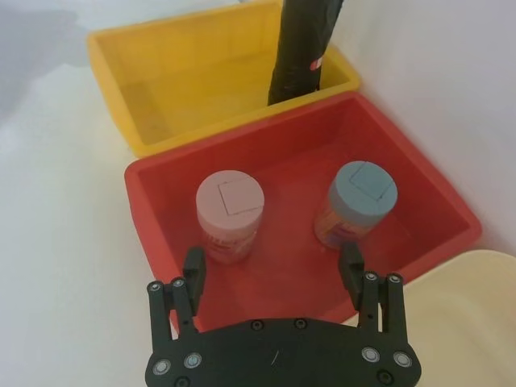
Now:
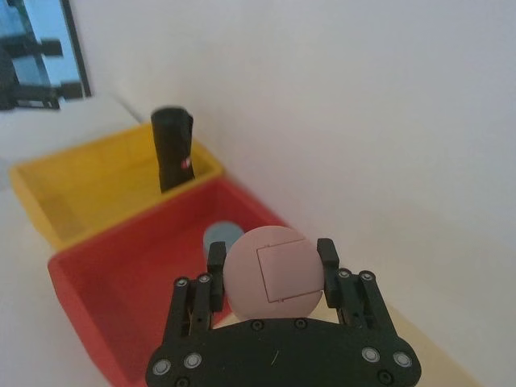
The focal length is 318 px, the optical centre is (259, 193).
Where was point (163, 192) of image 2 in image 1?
[272, 102]
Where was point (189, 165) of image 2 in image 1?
[319, 68]
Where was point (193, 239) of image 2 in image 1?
[300, 171]
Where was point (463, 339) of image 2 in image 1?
out of view
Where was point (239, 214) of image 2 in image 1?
[372, 152]
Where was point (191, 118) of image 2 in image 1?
out of view
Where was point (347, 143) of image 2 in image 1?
out of view
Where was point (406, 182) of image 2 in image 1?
out of view
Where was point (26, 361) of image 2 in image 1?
[94, 281]
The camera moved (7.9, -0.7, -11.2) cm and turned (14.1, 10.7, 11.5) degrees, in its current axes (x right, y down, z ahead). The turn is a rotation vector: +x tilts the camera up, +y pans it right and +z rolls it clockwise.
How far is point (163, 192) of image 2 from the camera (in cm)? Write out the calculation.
In image 1: (272, 102)
Lens distortion: small
With the camera's turn undone = (272, 102) rotated by (-14.1, -10.7, -11.5) degrees = (203, 187)
Disparity in x = 203 − 163 = 40 px
Pixels from centre = 203 − 259 = -56 px
Depth = (focal length × move right − pixels from centre × move ahead) ÷ disparity = (318 × 7.9 − (-56) × (-11.2)) ÷ 40 = (2512.2 − 627.2) ÷ 40 = 1885 ÷ 40 = 47.1 cm
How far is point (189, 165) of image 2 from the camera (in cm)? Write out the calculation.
In image 1: (319, 68)
Lens distortion: small
With the camera's turn undone = (319, 68) rotated by (-14.1, -10.7, -11.5) degrees = (241, 150)
Disparity in x = 241 − 189 = 52 px
Pixels from centre = 241 − 259 = -18 px
Depth = (focal length × move right − pixels from centre × move ahead) ÷ disparity = (318 × 7.9 − (-18) × (-11.2)) ÷ 52 = (2512.2 − 201.6) ÷ 52 = 2310.6 ÷ 52 = 44.4 cm
